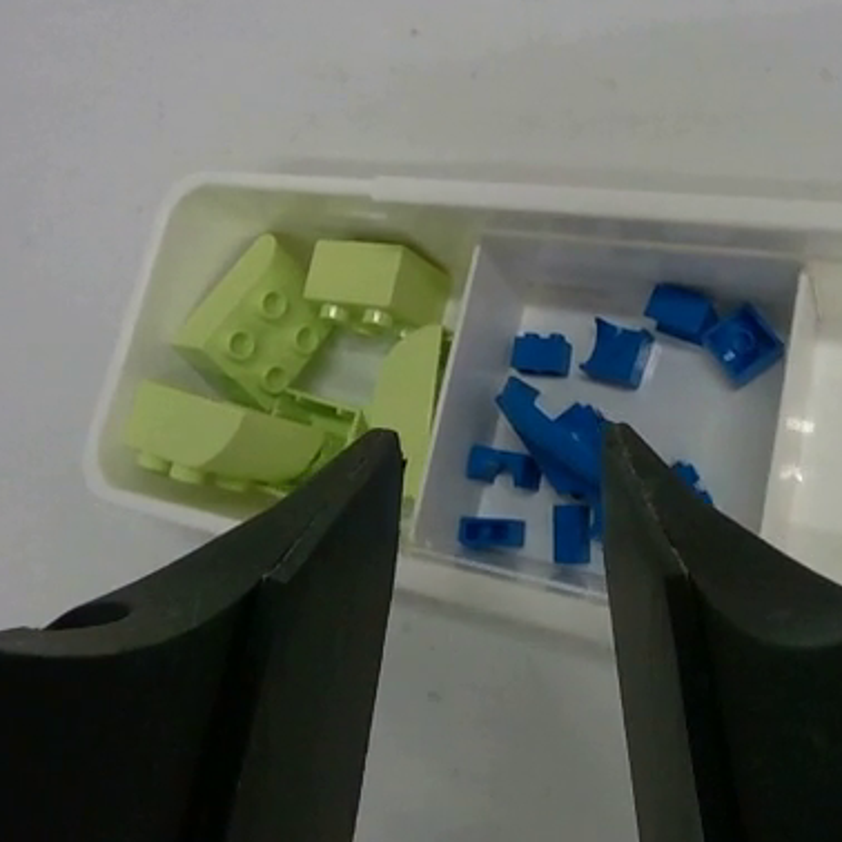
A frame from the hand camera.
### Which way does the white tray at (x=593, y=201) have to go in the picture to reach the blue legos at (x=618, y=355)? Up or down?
down

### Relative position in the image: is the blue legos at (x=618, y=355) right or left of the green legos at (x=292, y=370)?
right

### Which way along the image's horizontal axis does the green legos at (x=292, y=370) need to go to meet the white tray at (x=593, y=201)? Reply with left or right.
right

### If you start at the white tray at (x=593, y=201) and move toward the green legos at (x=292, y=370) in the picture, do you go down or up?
down

